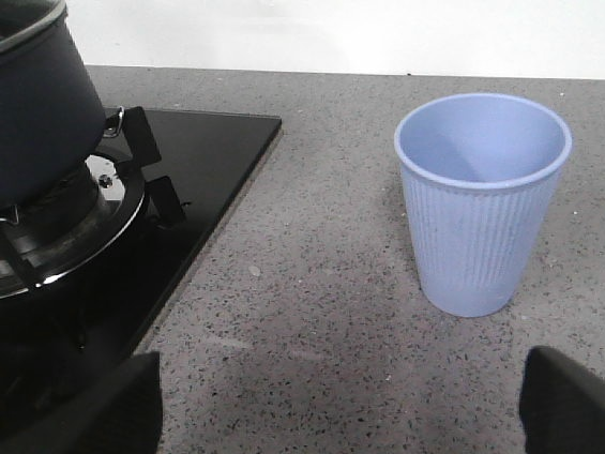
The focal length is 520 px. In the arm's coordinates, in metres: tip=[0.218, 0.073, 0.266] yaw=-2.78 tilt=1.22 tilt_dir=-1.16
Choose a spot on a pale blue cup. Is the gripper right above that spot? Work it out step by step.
Pale blue cup: pixel (482, 205)
Spot straight below the gripper: below the picture
Gap right in the picture: about 0.055 m
Gap up in the picture: about 0.117 m
Picture right, in the arm's axes = (cos(yaw), sin(yaw)) = (cos(-2.78), sin(-2.78)) = (-0.935, -0.354)
Picture up, in the arm's axes = (-sin(yaw), cos(yaw)) = (0.354, -0.935)
Move = gap right * picture right + gap up * picture up = 0.055 * (-0.935, -0.354) + 0.117 * (0.354, -0.935) = (-0.010, -0.129) m
Goal = tip + move = (0.218, 0.073) + (-0.010, -0.129) = (0.208, -0.056) m
Length of the move = sqrt((-0.010)^2 + (-0.129)^2) = 0.129 m
Lined up (within 0.02 m)? 0.129 >= 0.02, so no
